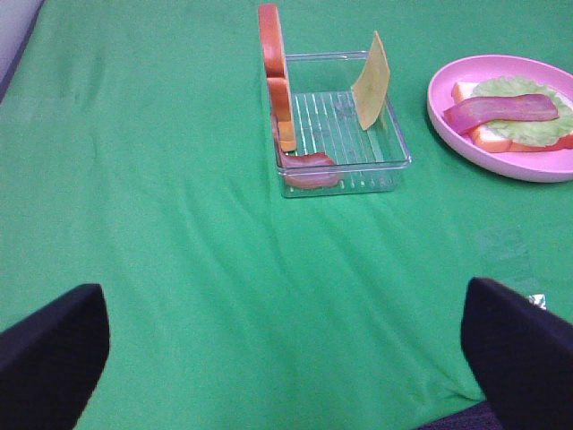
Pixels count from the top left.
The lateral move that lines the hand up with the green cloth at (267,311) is 0.012 metres left.
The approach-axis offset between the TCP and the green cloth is 0.218 metres.
